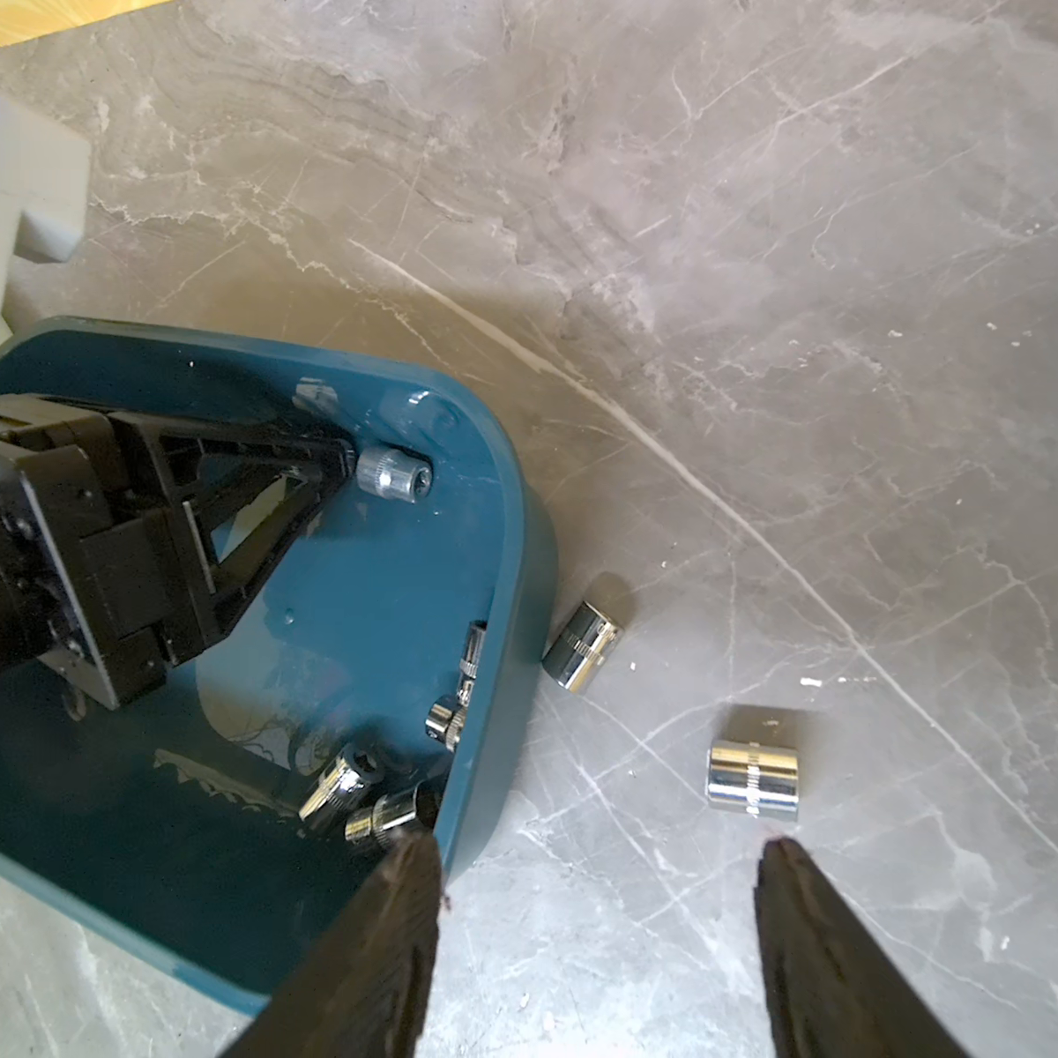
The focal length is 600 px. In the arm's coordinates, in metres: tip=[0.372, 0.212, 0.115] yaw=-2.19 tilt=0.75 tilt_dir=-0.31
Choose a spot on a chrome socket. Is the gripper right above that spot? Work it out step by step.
Chrome socket: at (394, 476)
Spot straight below the gripper: (674, 780)
Offset right in the image ≈ -0.099 m
Offset up in the image ≈ 0.100 m
Image right, in the arm's axes = (cos(yaw), sin(yaw)) = (cos(-2.19), sin(-2.19)) = (-0.580, -0.814)
Image up, in the arm's axes = (-sin(yaw), cos(yaw)) = (0.814, -0.580)
Move = offset right · image right + offset up · image up = -0.099 · (-0.580, -0.814) + 0.100 · (0.814, -0.580) = (0.139, 0.023) m
New position = tip + move = (0.372, 0.212) + (0.139, 0.023) = (0.511, 0.235) m
Length of the move = √(0.139² + 0.023²) = 0.141 m
Lined up (within 0.02 m)? 0.141 ≥ 0.02, so no
